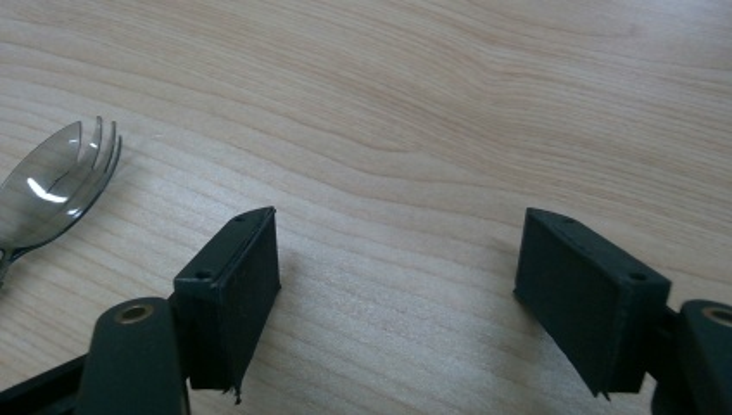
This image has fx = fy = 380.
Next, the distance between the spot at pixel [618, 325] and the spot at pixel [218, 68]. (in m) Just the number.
0.147
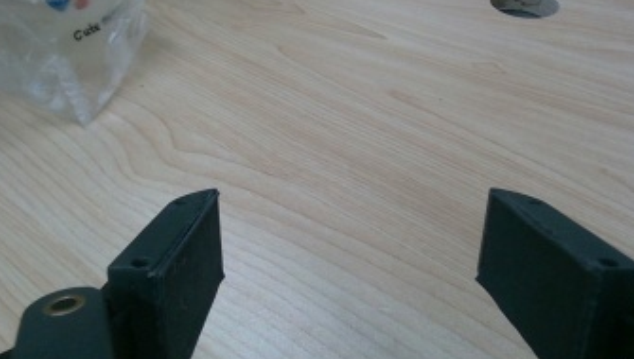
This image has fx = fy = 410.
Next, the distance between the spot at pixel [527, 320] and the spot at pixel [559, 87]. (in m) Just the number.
0.205
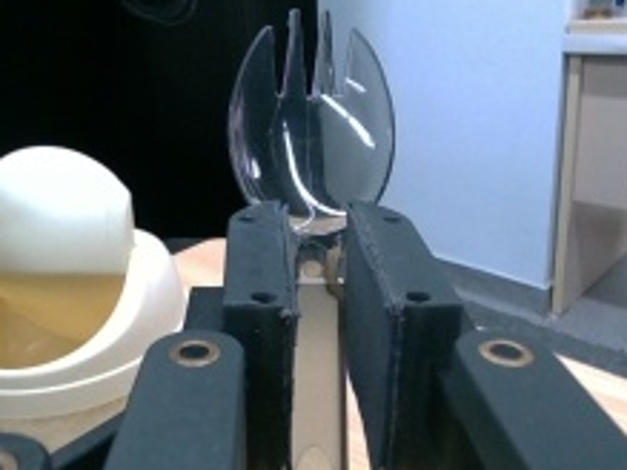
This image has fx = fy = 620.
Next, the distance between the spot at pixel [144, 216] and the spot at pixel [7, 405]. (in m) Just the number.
1.391
